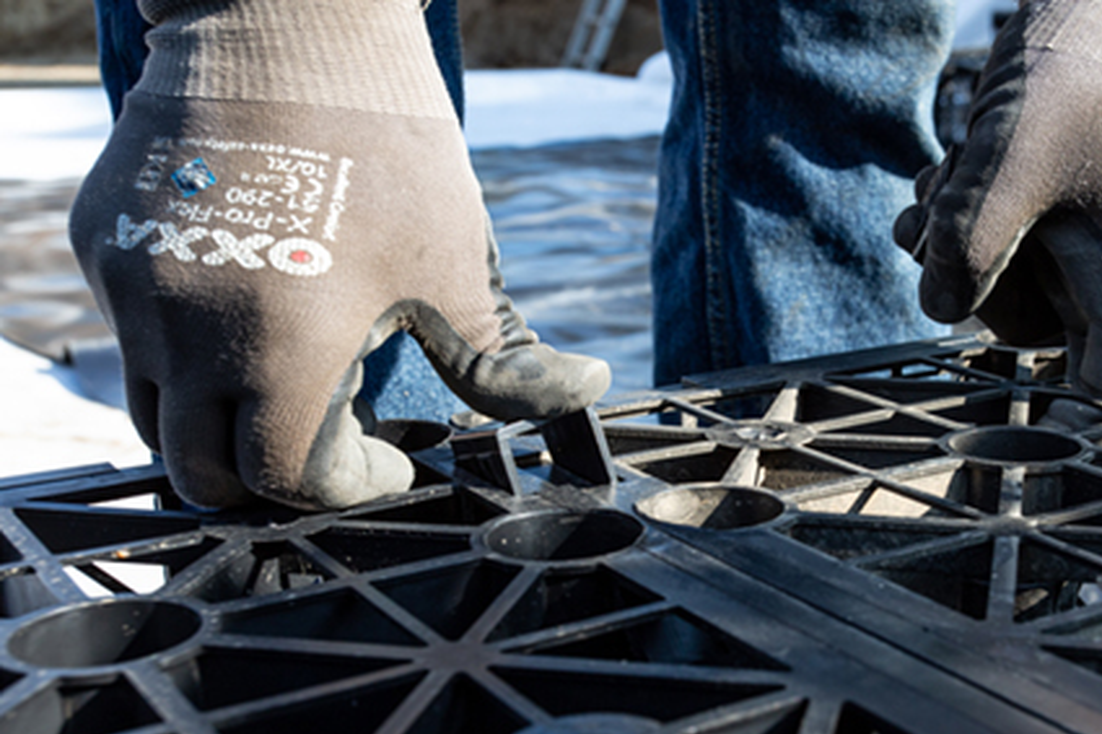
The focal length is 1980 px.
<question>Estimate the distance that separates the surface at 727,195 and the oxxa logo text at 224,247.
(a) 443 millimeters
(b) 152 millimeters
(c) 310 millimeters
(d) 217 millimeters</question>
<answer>(a) 443 millimeters</answer>
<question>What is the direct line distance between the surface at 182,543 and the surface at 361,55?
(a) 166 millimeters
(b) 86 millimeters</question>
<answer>(a) 166 millimeters</answer>
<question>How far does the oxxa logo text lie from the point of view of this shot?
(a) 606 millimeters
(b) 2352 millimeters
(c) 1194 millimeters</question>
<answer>(a) 606 millimeters</answer>
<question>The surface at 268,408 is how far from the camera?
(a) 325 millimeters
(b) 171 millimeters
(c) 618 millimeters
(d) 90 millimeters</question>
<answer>(c) 618 millimeters</answer>
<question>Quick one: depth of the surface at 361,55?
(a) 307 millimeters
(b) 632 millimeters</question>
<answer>(b) 632 millimeters</answer>
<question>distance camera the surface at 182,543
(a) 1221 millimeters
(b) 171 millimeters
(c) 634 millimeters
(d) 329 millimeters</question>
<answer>(c) 634 millimeters</answer>
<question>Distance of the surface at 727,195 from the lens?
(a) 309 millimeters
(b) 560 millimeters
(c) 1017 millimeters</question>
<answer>(c) 1017 millimeters</answer>
